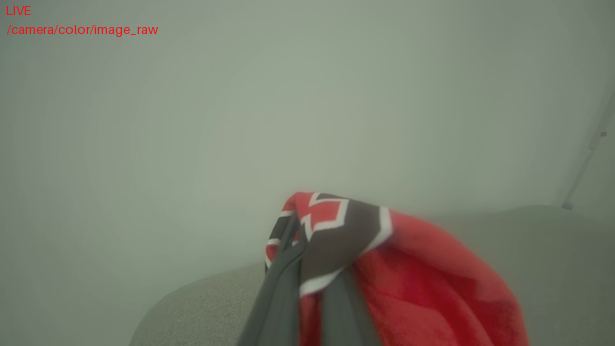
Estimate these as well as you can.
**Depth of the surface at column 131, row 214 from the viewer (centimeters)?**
approximately 40.5 cm

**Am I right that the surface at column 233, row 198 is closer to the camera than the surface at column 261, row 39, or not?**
no

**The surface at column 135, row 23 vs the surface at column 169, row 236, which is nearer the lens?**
the surface at column 135, row 23

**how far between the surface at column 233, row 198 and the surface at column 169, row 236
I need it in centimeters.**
approximately 13.9 cm

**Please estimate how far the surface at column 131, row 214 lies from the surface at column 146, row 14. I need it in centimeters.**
approximately 30.6 cm

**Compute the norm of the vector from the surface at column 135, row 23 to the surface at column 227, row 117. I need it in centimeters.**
approximately 16.3 cm

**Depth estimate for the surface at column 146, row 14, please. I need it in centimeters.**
approximately 30.0 cm

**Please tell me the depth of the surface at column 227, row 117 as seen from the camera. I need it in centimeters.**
approximately 39.3 cm

